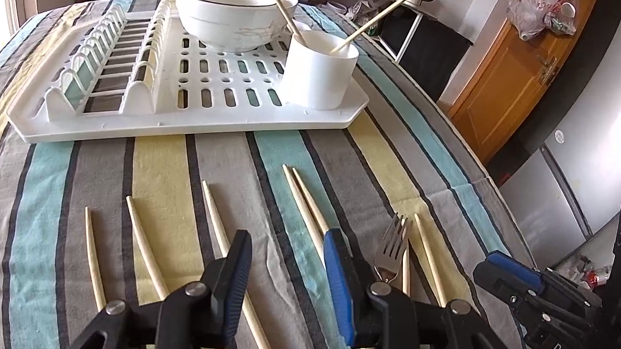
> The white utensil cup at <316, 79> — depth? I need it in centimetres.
24 centimetres
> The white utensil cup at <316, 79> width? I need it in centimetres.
6 centimetres
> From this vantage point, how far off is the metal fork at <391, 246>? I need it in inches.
8 inches
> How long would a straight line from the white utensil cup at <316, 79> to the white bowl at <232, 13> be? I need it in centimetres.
11 centimetres
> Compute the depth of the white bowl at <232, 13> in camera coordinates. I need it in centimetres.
25 centimetres
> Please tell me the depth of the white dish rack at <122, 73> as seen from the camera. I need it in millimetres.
240 millimetres
